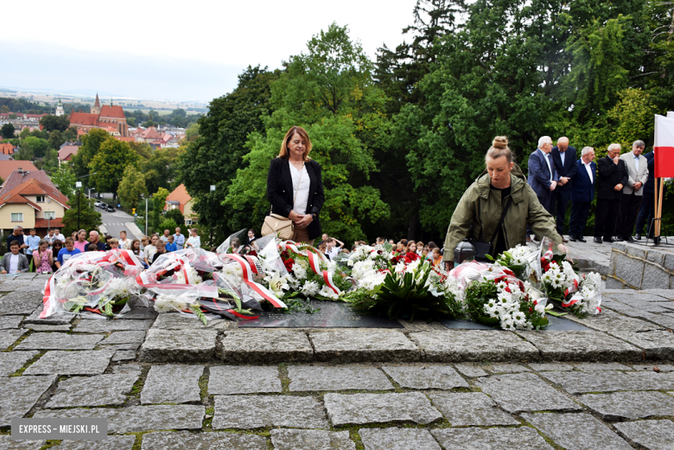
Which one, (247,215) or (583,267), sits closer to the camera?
(583,267)

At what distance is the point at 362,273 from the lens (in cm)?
542

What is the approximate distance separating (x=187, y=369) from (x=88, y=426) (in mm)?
855

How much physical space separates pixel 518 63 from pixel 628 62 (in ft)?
13.8

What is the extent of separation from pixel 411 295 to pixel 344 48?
80.8 feet

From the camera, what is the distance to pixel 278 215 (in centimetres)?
598

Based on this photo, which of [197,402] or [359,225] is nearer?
[197,402]

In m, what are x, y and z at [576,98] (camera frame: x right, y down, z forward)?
(9.81, -5.18, 22.28)

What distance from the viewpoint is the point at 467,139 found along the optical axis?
78.6 ft

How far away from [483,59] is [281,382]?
24.9 metres

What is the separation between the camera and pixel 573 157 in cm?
1052

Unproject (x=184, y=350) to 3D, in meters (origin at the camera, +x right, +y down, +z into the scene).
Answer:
(-0.97, 0.79, 3.45)

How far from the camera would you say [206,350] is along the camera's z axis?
3.48m

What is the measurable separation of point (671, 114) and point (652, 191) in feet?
10.2

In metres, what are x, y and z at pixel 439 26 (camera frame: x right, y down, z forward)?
(6.03, -11.67, 32.03)

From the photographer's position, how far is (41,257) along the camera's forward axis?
1088cm

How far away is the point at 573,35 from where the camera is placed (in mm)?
22375

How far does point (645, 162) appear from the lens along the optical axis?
10.9m

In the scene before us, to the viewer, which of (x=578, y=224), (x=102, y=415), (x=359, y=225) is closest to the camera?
(x=102, y=415)

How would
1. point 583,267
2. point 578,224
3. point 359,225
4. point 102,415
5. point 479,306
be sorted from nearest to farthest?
point 102,415 → point 479,306 → point 583,267 → point 578,224 → point 359,225

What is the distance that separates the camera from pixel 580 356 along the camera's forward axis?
12.5ft

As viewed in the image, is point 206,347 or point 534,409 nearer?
point 534,409

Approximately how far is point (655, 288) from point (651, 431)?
5.55 meters
